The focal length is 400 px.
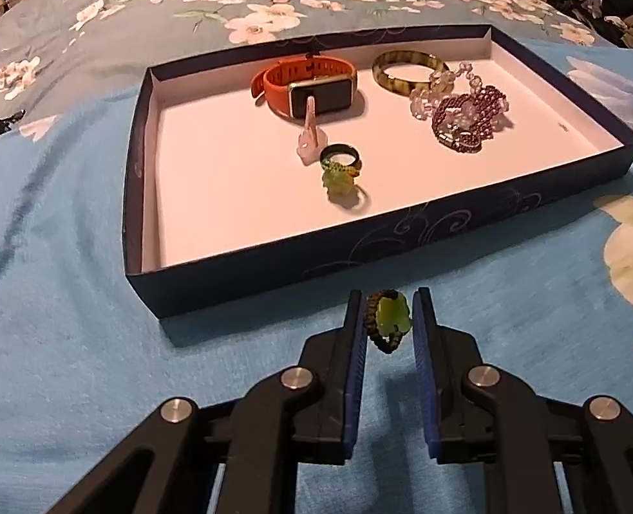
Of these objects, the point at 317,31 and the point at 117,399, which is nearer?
the point at 117,399

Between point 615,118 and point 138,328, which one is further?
point 615,118

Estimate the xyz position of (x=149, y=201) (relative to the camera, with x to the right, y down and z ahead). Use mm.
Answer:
(-90, -27, 197)

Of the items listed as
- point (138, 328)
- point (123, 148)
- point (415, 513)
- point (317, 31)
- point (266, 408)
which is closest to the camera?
point (266, 408)

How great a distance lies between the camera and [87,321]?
0.16m

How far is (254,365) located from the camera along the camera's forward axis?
0.497 feet

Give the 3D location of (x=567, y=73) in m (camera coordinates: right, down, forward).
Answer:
(0.237, -0.172, 0.294)

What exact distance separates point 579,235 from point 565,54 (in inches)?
10.85

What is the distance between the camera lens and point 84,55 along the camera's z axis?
44.3 cm

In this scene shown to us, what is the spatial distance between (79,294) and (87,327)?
20mm

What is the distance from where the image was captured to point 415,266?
6.94 inches

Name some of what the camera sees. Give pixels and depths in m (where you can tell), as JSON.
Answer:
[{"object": "shallow dark-blue tray", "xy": [319, 258], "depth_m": 0.164}, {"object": "mottled bangle", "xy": [407, 72]}, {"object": "orange watch", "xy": [316, 89]}, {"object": "green pendant ring", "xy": [342, 186]}]

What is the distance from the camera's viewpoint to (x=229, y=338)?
159mm

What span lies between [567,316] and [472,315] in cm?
4.7

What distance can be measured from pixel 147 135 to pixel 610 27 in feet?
5.47

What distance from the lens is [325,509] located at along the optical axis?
117mm

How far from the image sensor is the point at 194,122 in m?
0.25

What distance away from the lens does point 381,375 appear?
0.483 ft
